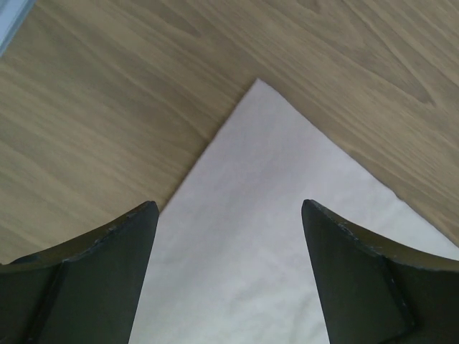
Prompt: What is the distance that the fingertips are from the cloth at (230, 279)?
Response: 4.4 inches

